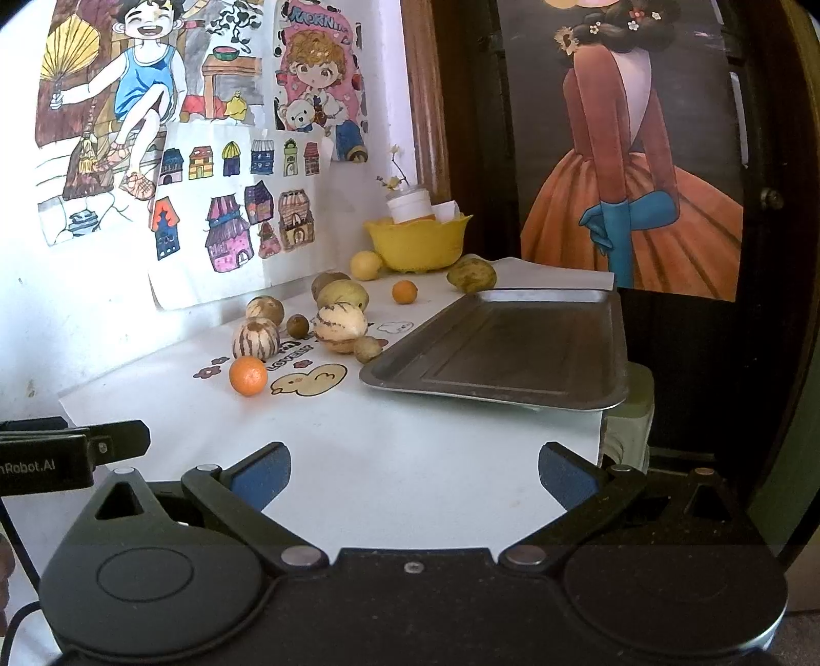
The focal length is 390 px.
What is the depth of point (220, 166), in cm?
44.8
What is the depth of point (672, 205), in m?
0.711
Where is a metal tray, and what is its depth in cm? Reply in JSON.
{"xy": [533, 348], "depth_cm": 35.5}
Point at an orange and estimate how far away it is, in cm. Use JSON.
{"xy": [249, 373], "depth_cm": 29.6}
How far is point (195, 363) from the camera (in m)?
0.382
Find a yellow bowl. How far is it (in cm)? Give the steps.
Location: (416, 246)
Edges: (374, 246), (463, 243)
Apparent size = sqrt((463 - 374)^2 + (246 - 243)^2) = 89 px
Real size: about 16.7 cm
Distance = focal length * real size / apparent size = 390 * 16.7 / 89 = 73.2 cm
